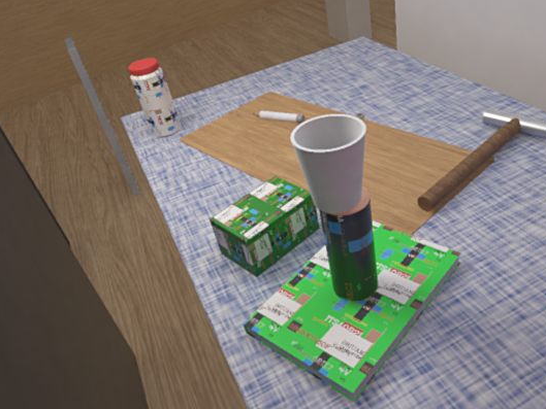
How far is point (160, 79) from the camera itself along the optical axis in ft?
3.17

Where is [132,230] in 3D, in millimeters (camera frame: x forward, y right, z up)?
(2116, -597, -112)

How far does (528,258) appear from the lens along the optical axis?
0.57 metres

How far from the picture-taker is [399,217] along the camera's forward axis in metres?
0.67

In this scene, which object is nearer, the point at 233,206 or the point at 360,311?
the point at 360,311

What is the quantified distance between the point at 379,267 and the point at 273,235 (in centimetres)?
14.2

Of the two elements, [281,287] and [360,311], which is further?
[281,287]

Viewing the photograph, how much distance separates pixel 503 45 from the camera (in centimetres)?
100.7

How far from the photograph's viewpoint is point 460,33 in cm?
111.2

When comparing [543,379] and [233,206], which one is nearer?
[543,379]

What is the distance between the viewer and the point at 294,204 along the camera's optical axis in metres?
0.64

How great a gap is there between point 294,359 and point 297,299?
0.08 metres

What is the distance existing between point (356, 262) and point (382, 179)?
28.1 centimetres

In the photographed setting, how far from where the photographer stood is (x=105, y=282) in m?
1.87

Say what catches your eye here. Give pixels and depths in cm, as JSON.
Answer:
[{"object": "jar", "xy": [155, 97], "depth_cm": 97.4}, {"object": "book", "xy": [353, 328], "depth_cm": 51.7}, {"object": "marker", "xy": [281, 116], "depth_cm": 97.1}, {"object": "box", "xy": [265, 225], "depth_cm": 61.7}]

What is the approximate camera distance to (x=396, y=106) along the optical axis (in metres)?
0.94

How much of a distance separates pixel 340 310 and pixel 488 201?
0.29 metres

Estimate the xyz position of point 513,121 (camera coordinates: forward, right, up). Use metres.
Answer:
(0.769, 0.391, 0.136)
